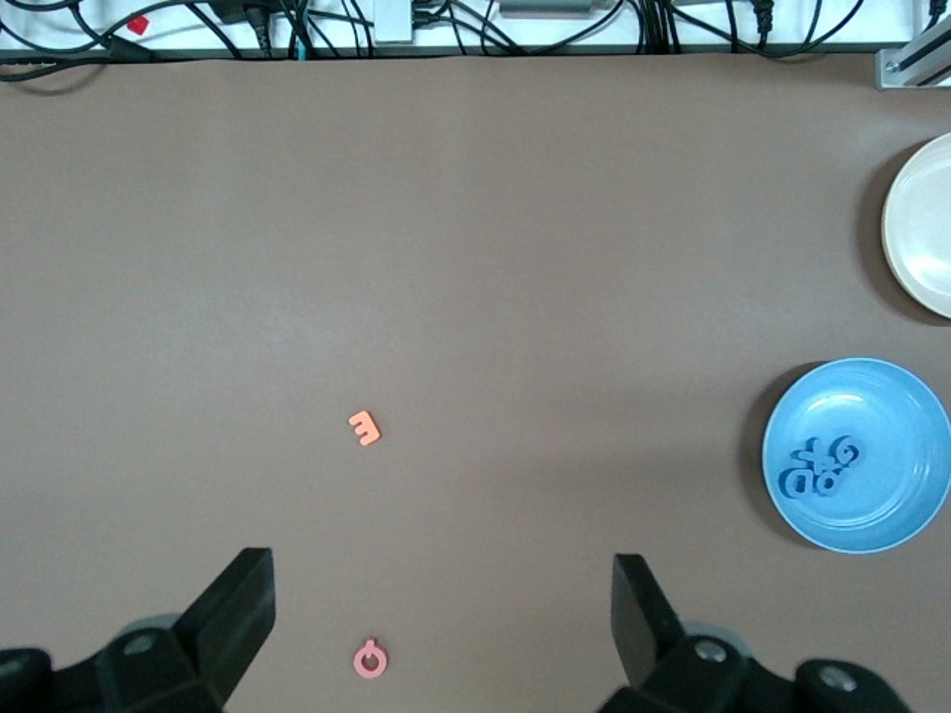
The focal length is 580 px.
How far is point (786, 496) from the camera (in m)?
0.595
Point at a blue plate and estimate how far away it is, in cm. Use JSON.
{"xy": [856, 444], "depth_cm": 59.4}
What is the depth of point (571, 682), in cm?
59.5
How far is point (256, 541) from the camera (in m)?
0.586
